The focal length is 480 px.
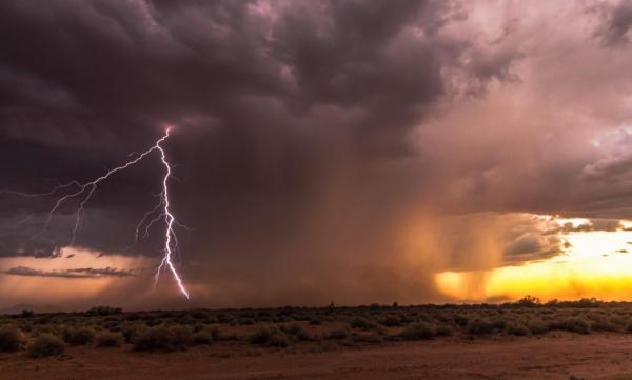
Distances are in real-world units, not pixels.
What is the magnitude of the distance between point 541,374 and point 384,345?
10.1 metres

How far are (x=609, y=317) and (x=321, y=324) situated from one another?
2581cm

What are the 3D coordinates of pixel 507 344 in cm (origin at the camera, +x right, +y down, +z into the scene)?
(1122, 909, 2812)

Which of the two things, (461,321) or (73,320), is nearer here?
(461,321)

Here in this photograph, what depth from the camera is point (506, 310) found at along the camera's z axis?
70.8 metres

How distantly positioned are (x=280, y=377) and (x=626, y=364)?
1508 centimetres

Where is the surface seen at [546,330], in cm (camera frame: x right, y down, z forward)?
(1665, 1013, 3466)

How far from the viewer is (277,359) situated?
22.5 meters

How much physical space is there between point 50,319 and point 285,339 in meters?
42.0

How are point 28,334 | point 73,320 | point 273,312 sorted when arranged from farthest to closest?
point 273,312 → point 73,320 → point 28,334

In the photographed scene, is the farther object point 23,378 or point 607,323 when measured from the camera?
point 607,323

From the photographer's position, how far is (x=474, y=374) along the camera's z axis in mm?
18344

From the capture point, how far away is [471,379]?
1723 cm

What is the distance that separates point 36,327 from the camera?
133 feet

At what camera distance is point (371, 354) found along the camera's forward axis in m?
23.9

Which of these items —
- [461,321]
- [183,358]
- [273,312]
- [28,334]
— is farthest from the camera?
[273,312]

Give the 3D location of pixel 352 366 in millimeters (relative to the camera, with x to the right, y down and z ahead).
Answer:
(1524, 7421, 20094)

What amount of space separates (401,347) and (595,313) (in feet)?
125

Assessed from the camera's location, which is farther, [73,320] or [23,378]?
[73,320]

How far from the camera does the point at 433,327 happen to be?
31547mm

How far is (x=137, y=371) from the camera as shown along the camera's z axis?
2008 cm

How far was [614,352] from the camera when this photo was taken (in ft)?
82.9

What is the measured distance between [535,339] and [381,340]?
1031cm
